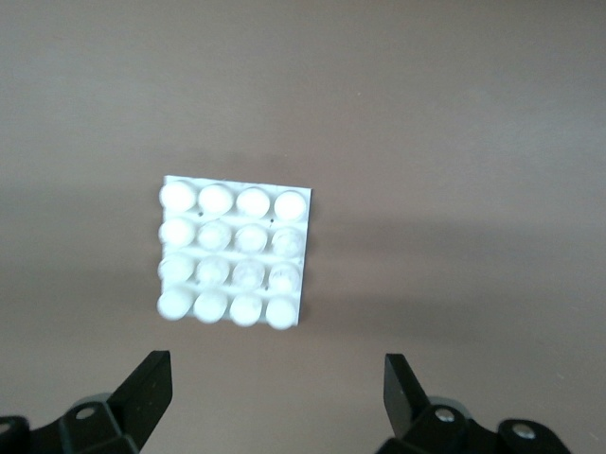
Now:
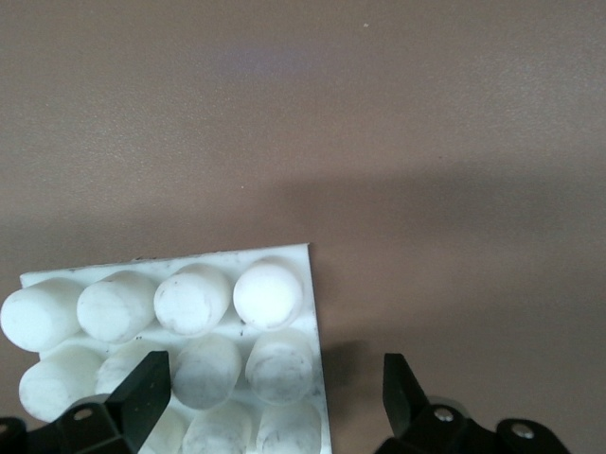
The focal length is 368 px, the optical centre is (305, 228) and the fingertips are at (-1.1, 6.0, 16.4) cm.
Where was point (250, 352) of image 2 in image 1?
[275, 233]
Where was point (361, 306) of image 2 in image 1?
[330, 224]
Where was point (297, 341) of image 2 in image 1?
[298, 231]
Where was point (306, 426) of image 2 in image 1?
[294, 271]
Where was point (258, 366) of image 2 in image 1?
[278, 237]
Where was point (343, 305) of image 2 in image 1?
[321, 222]
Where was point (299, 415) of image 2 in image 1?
[292, 267]
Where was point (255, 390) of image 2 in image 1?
[274, 249]
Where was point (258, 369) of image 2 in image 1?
[278, 238]
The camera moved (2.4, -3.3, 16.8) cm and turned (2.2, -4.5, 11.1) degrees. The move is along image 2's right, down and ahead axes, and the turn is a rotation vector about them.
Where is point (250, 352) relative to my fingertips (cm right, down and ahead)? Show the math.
In image 1: (275, 233)
Lens distortion: small
With the camera's turn undone = (275, 233) rotated by (-2.2, 4.5, -11.1) degrees = (307, 250)
Disparity in y = 250 - 352 = -102 px
Pixels from centre = 250 - 228 = 22 px
Depth = (focal length · move down - pixels from centre · move ahead) / disparity = (368 · (-3.3) - 22 · 16.8) / (-102) = (-1214.4 - 369.6) / (-102) = -1584 / (-102) = 15.5 cm
Right of the camera = (x - centre x) · depth / focal length = (250 - 305) · 15.5 / 368 = -2.3 cm
Down from the camera = (y - centre y) · depth / focal length = (352 - 228) · 15.5 / 368 = 5.2 cm
Offset = (right, down, depth) - fingertips = (-2.3, 5.2, 15.5) - (-1.1, 6.0, 16.4) = (-1.2, -0.8, -0.9) cm
Would the fingertips close on that exact spot? yes
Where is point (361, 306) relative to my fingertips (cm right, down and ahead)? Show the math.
In image 1: (330, 224)
Lens distortion: small
With the camera's turn undone = (330, 224) rotated by (-2.2, 4.5, -11.1) degrees = (359, 230)
Disparity in y = 230 - 306 = -76 px
Pixels from centre = 230 - 228 = 2 px
Depth = (focal length · move down - pixels from centre · move ahead) / disparity = (368 · (-3.3) - 2 · 16.8) / (-76) = (-1214.4 - 33.6) / (-76) = -1248 / (-76) = 16.4 cm
Right of the camera = (x - centre x) · depth / focal length = (361 - 305) · 16.4 / 368 = 2.5 cm
Down from the camera = (y - centre y) · depth / focal length = (306 - 228) · 16.4 / 368 = 3.5 cm
Offset = (right, down, depth) - fingertips = (2.5, 3.5, 16.4) - (-1.1, 6.0, 16.4) = (3.6, -2.5, 0.0) cm
Would the fingertips close on that exact spot? no
